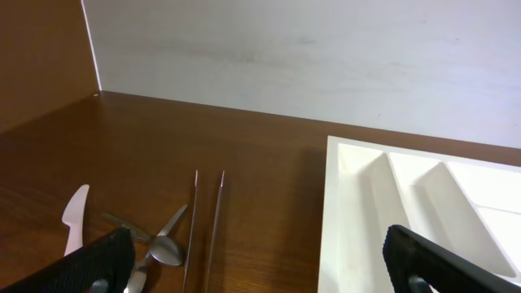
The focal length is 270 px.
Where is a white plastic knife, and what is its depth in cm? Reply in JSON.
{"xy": [73, 212], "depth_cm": 32.0}
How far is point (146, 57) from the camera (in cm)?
62.2
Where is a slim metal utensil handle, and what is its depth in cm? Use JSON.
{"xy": [165, 230], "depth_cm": 30.8}
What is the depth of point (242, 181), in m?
0.400
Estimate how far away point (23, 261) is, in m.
0.265
